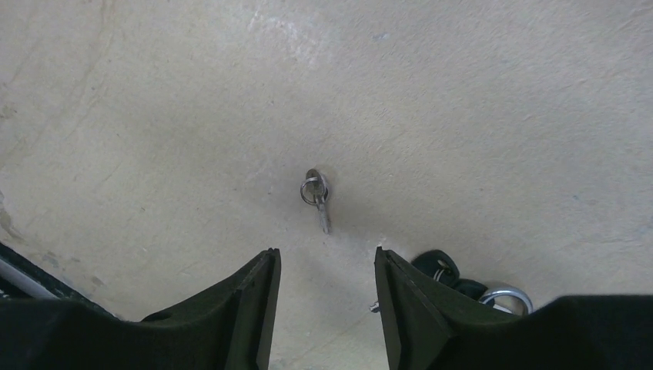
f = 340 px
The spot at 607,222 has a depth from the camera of 156 mm.
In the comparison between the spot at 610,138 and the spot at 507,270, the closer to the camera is the spot at 610,138.
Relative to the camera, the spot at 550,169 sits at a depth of 154 mm.
